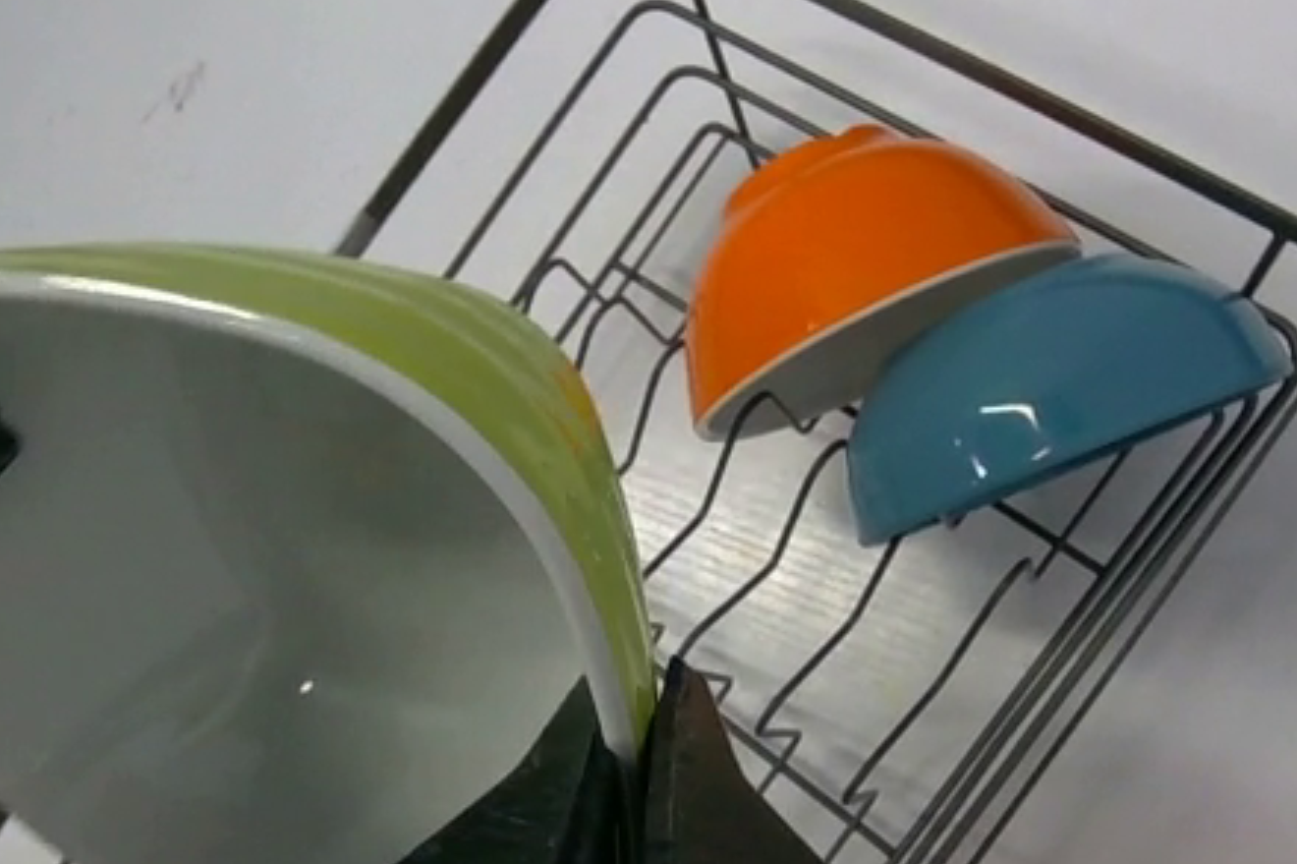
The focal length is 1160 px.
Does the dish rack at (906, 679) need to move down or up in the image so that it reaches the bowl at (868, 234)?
up
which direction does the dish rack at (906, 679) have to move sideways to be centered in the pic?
left
